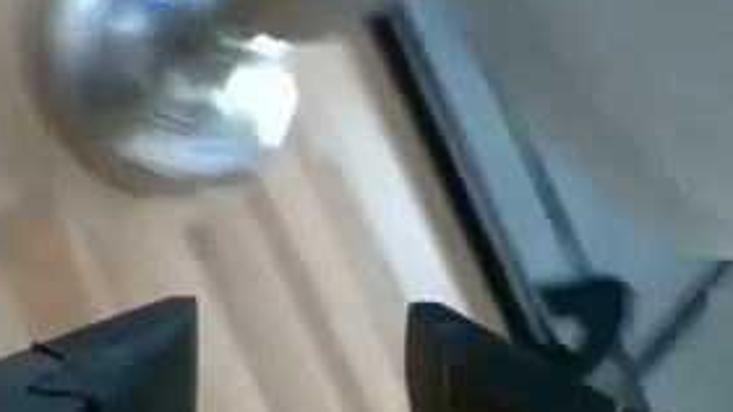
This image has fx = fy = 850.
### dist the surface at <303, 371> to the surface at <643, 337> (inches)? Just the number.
92.1

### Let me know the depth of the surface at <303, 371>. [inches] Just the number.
17.3

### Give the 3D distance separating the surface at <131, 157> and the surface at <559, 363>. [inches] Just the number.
12.9

